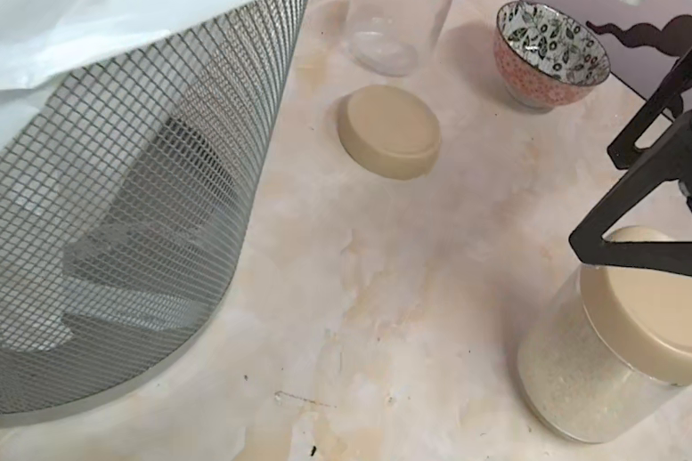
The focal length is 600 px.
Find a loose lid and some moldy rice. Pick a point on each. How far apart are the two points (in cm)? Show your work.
Loose lid: at (389, 132), depth ≈ 45.2 cm
Moldy rice: at (578, 372), depth ≈ 32.8 cm
Offset in the image plane ≈ 17.8 cm
Depth offset = 45.2 − 32.8 = 12.4 cm
Straight-line distance = √(offset in the image plane² + depth offset²) = √(17.8² + 12.4²) = 21.7 cm
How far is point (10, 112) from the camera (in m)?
0.129
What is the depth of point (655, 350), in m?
0.290
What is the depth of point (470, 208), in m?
0.459
